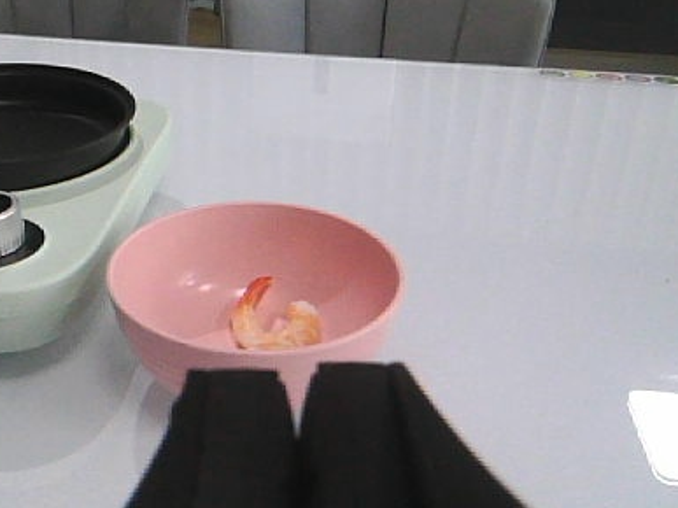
Between the shrimp located at <272, 319> and the pink bowl located at <251, 291>, what's the distance, in centimetres? Roughly is fine. Format: JSON
=> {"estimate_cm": 2}
Between the point at <331, 400> and the point at <552, 91>, what's the distance, in centimetres? Roughly is fine. Format: JSON
=> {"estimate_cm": 76}
Between the point at <570, 193> and the point at <363, 172>, what's the distance, in centimetres? Roughly is fine. Format: JSON
=> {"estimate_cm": 15}
Between the point at <321, 424> and the point at <521, 149>, what's the distance, in centimetres? Roughly is fine. Format: JSON
=> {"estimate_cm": 61}
Which is nearer to the camera, would you say: the point at <331, 400> or the shrimp located at <272, 319>? Format: JSON
=> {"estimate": "point at <331, 400>"}
Which object, the point at <363, 172> or the pink bowl located at <251, 291>, has more distance to the camera? Format: JSON
=> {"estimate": "point at <363, 172>"}
How far away from the viewer does the point at <321, 424> sit, in centimetres? Roughly is fine. Format: JSON
=> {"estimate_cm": 10}
